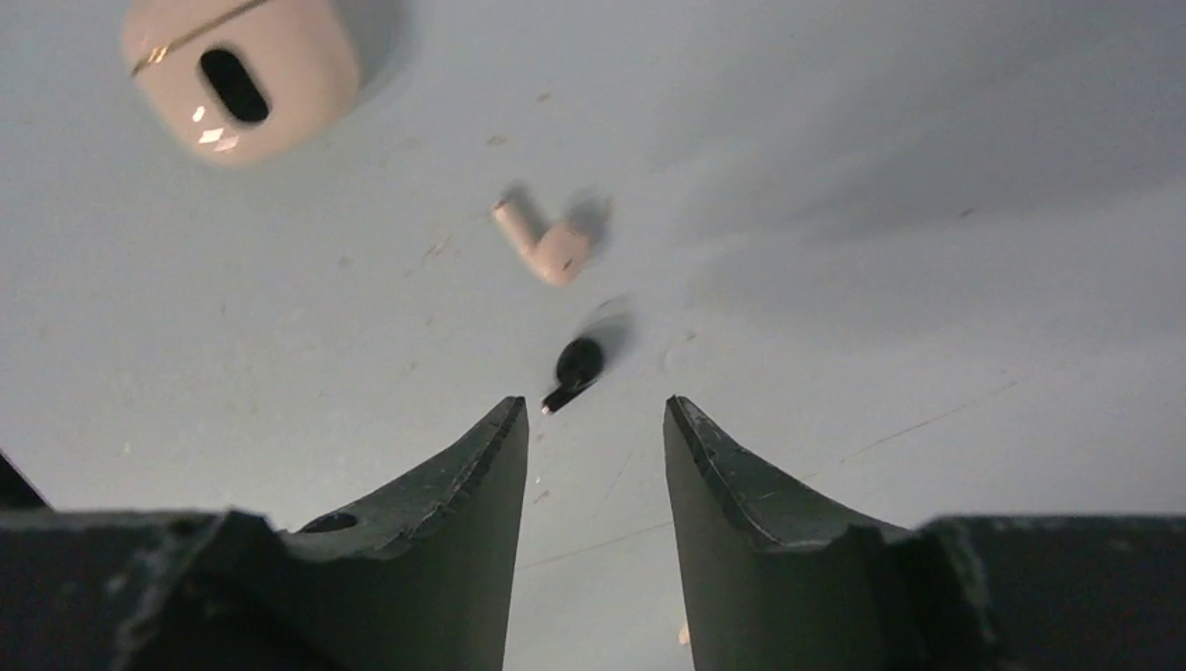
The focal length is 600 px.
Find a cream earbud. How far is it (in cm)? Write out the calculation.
Position in the image: (554, 255)
Opposite edges: (493, 210), (581, 269)
Span in pixels = sqrt((581 - 493)^2 + (269 - 210)^2) = 106 px
True span: about 3.1 cm
Depth = focal length * true span / span in pixels = 600 * 3.1 / 106 = 17.5 cm
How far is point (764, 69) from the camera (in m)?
0.16
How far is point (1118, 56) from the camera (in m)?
0.16
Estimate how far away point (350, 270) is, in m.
0.19
